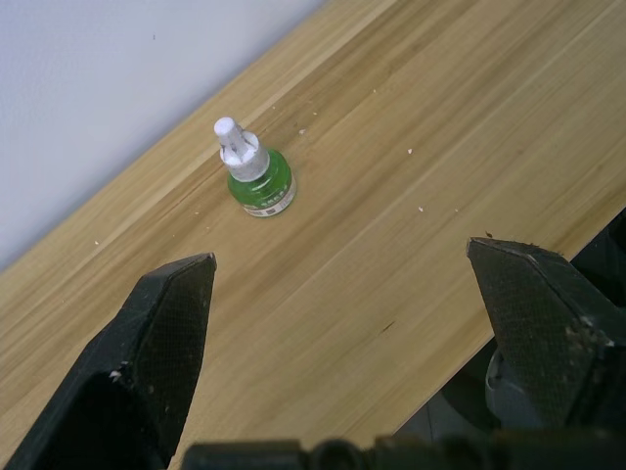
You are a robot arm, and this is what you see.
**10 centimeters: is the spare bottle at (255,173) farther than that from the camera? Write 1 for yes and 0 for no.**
1

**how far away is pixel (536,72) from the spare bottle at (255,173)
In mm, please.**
212 millimeters.

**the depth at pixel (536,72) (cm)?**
27.2 centimeters.

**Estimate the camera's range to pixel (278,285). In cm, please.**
26.0 centimeters.

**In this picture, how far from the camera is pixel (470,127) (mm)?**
270 millimeters.

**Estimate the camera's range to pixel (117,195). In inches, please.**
12.7 inches.

